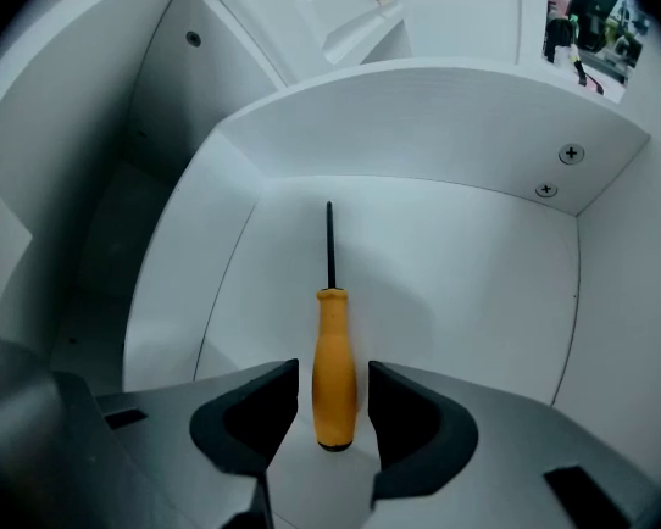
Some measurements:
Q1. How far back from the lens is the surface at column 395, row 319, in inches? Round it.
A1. About 4 inches from the camera.

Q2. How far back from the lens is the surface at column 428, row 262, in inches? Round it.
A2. About 4 inches from the camera.

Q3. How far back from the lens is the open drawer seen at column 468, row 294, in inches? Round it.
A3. About 4 inches from the camera.

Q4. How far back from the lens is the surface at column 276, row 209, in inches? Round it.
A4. About 7 inches from the camera.

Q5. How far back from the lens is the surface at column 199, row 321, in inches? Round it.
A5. About 7 inches from the camera.

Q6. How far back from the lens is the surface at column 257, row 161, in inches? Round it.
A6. About 7 inches from the camera.

